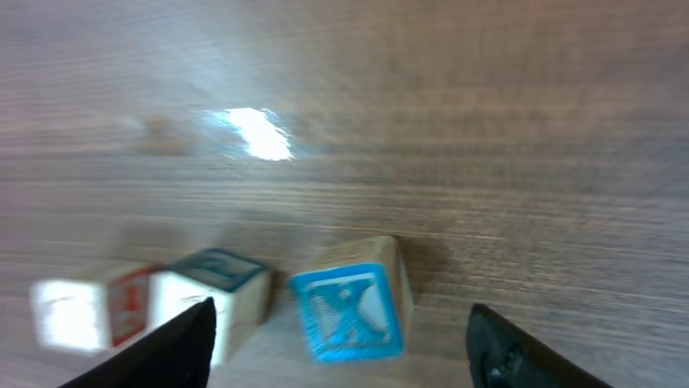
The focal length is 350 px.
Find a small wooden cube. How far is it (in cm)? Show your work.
Pixel: (216, 274)
Opposite edges: (164, 268), (255, 327)
Span in the image = √((255 - 164)² + (327 - 268)²) = 108 px
Actual span ≈ 4.2 cm
Depth = focal length × actual span / span in the image = 350 × 4.2 / 108 = 13.6 cm
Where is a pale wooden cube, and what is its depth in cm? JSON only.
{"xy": [89, 303], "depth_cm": 13.8}
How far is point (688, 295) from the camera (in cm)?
10.6
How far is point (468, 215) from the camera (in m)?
0.121
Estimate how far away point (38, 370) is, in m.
0.201
